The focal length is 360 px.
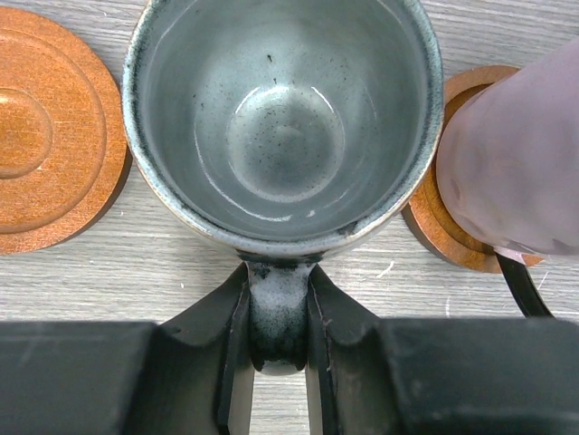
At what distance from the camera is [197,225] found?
88 millimetres

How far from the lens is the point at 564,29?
201 mm

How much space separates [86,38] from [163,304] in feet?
0.439

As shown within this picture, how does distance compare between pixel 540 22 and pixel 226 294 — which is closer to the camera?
pixel 226 294

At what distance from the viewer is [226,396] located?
64 mm

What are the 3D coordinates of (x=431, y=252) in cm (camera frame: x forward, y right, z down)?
(19.5, 8.1, 1.7)

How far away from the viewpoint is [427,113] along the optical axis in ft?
0.312

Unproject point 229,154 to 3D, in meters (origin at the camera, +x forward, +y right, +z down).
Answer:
(0.133, -0.021, -0.025)

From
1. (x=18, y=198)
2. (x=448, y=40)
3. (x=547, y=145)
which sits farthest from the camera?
(x=448, y=40)

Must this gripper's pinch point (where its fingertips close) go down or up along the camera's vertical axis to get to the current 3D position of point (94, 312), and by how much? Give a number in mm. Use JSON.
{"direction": "down", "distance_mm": 27}

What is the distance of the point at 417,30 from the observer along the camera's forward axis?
95 mm

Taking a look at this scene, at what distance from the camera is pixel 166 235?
17.7 cm

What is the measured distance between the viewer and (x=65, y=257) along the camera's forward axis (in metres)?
0.171

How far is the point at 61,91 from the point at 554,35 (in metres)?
0.263

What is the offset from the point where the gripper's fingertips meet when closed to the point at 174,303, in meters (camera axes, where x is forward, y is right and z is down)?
(0.029, -0.053, 0.023)

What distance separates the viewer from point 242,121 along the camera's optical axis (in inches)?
5.27

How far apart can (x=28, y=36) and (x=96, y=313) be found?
13.0cm

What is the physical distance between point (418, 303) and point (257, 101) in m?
0.137

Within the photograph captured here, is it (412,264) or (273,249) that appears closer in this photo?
(273,249)

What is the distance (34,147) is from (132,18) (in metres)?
0.077

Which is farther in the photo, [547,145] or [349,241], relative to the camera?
[547,145]

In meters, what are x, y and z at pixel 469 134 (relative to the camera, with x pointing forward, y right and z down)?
(0.152, 0.080, -0.037)

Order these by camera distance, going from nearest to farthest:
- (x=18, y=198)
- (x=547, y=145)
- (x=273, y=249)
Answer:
1. (x=273, y=249)
2. (x=547, y=145)
3. (x=18, y=198)

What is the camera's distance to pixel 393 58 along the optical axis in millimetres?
107

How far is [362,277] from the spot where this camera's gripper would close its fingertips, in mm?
61

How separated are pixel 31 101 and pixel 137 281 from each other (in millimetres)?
96

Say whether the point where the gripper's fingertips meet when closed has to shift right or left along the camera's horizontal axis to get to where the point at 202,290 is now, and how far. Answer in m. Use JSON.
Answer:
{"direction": "left", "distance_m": 0.039}
